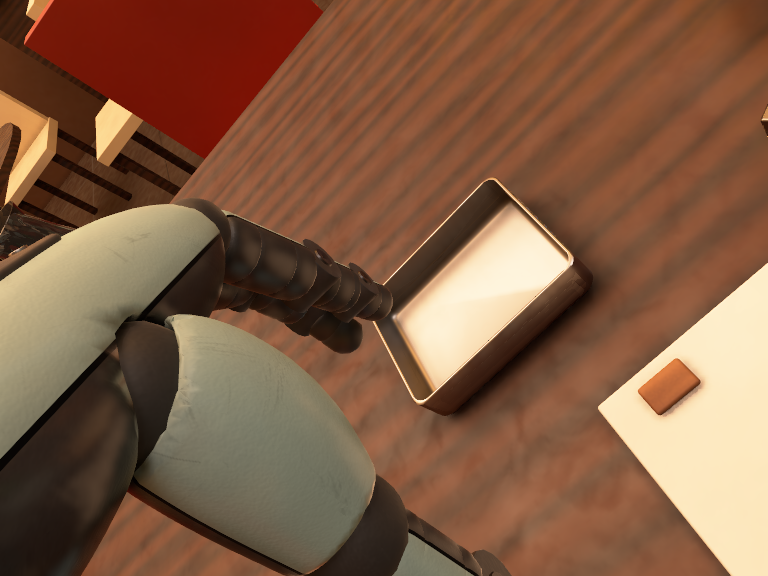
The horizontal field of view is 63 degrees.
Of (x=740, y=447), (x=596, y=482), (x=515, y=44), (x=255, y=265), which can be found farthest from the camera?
(x=515, y=44)

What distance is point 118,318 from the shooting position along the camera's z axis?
76 mm

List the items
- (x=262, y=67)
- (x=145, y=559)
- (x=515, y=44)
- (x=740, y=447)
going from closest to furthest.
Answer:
(x=740, y=447) < (x=515, y=44) < (x=145, y=559) < (x=262, y=67)

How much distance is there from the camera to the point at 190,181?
978 millimetres

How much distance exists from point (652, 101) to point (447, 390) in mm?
257

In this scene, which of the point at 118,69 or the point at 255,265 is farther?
the point at 118,69

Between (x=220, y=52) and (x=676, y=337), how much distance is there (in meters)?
1.317

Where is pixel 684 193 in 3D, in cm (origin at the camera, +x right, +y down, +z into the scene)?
(19.7, -6.2, 40.9)

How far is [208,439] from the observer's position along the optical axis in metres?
0.074

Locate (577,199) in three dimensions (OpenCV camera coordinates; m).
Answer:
(0.144, -0.066, 0.465)

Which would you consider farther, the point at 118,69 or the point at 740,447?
the point at 118,69

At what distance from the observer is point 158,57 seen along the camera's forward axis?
138.9cm

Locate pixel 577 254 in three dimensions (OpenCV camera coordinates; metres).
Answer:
(0.138, -0.024, 0.445)

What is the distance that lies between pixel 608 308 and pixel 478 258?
4.79 inches

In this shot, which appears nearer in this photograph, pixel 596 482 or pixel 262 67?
pixel 596 482

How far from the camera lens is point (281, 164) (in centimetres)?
79.9

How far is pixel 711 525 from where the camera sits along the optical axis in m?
0.315

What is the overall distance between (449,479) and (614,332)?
0.152 m

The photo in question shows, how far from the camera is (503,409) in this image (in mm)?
434

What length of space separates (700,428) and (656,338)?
0.064 m

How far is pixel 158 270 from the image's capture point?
0.088 meters

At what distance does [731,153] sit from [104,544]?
72.8 cm

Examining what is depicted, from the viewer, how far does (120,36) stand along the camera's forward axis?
1.337 m
